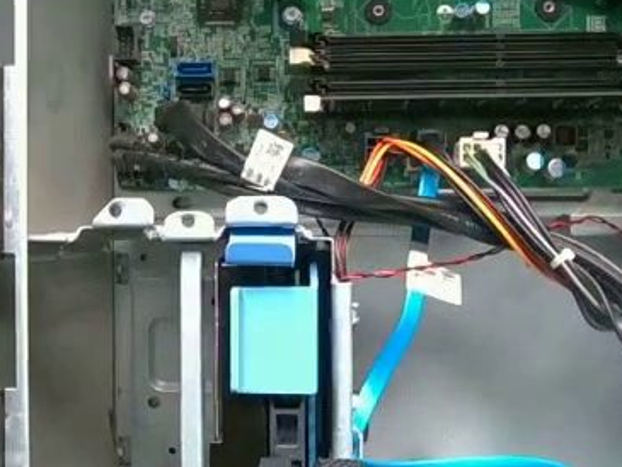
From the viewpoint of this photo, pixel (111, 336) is 31 cm away.
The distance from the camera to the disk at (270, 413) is 17 cm.
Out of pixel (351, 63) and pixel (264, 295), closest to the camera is pixel (264, 295).
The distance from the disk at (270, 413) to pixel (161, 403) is 17 cm.
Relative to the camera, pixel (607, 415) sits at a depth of 32 cm.
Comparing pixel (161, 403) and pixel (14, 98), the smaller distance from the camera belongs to pixel (14, 98).
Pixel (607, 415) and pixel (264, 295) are 23 cm apart.
